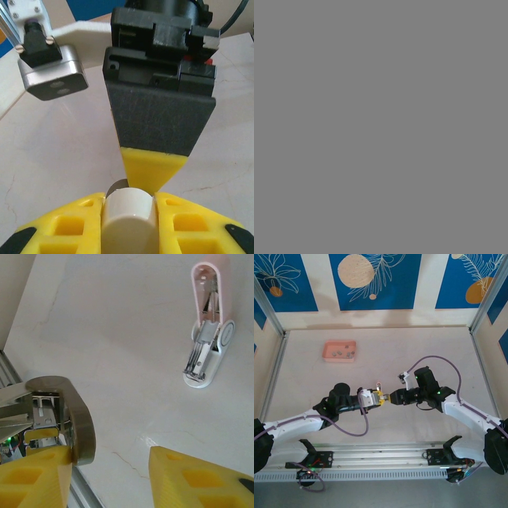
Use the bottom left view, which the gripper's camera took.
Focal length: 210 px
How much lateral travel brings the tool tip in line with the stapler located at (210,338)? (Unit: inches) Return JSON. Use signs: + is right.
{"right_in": 3.4}
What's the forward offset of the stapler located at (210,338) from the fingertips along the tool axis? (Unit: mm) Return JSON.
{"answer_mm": 111}
